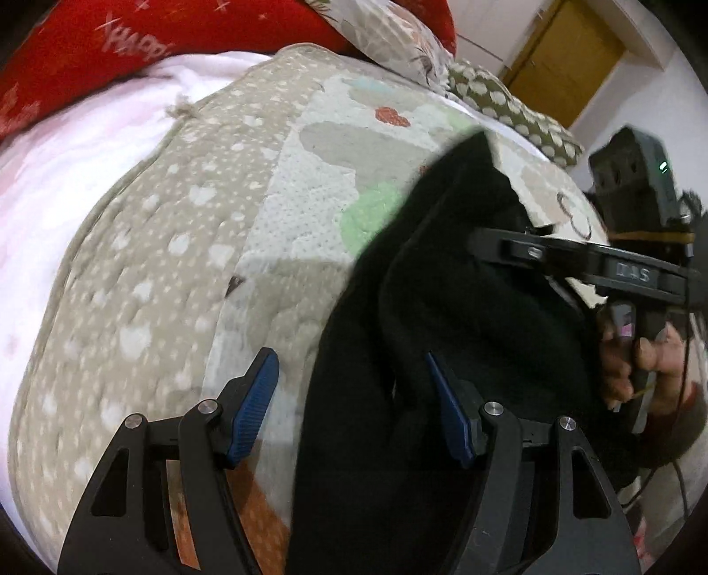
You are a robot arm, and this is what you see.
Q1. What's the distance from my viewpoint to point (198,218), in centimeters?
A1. It's roughly 13.4 cm from the lens.

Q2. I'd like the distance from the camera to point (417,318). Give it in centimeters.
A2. The depth is 13.9 cm.

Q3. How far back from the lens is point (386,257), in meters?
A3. The depth is 0.150 m.

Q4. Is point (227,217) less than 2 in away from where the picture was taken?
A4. No.

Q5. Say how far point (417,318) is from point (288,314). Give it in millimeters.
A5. It comes to 65 mm.

